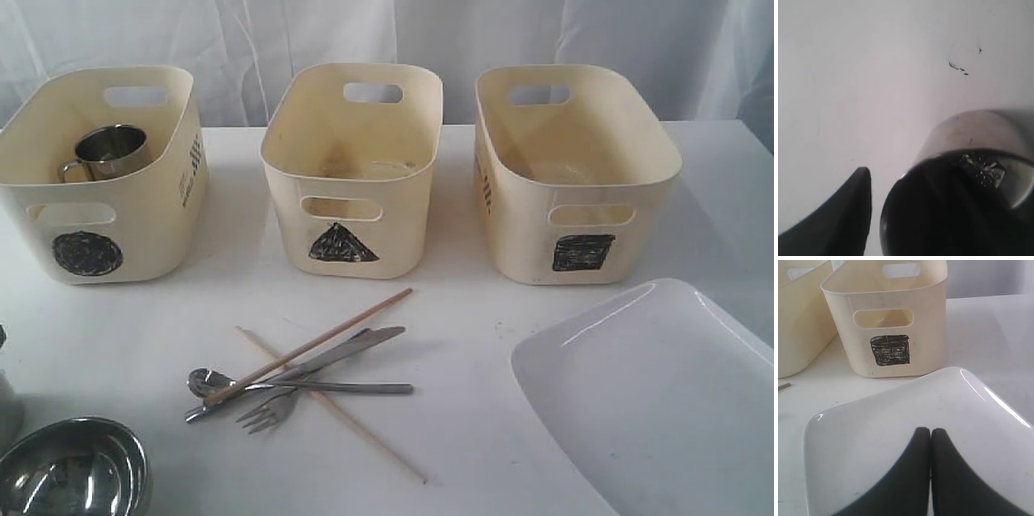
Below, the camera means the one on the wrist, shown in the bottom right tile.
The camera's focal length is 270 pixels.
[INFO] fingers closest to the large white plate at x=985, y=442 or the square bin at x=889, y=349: the large white plate
